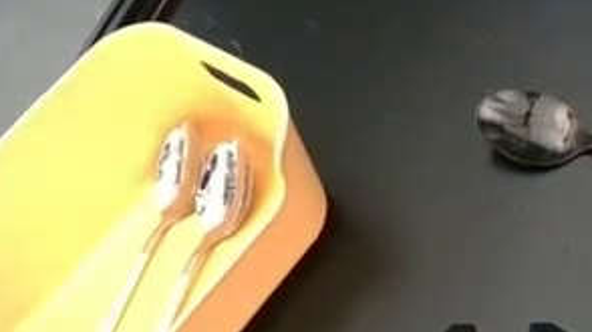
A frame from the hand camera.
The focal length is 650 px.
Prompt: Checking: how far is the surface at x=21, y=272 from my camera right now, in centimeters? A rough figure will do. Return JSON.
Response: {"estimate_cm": 38}

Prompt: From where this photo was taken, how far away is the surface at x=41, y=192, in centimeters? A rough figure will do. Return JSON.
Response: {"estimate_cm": 37}

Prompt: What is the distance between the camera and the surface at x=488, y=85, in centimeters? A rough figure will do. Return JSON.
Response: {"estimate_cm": 34}

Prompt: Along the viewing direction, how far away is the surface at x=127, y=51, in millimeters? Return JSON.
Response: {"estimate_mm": 360}

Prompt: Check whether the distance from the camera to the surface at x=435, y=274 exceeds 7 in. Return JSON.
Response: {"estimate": true}

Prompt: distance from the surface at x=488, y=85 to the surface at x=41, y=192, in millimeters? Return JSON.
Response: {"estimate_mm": 238}

